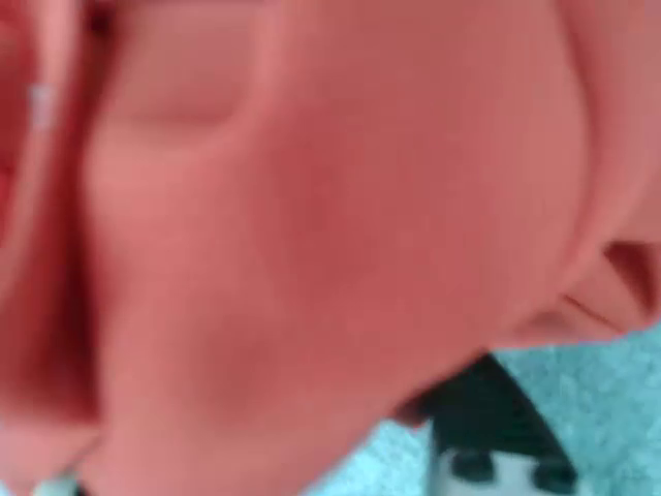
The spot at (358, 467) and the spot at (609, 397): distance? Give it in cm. 8.7 centimeters.
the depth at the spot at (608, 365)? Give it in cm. 14.8 centimeters.
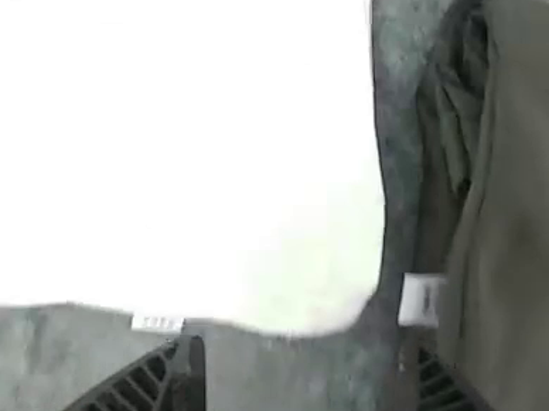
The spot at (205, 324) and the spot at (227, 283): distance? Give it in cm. 1.4 centimeters.
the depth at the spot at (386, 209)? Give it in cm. 19.5 centimeters.
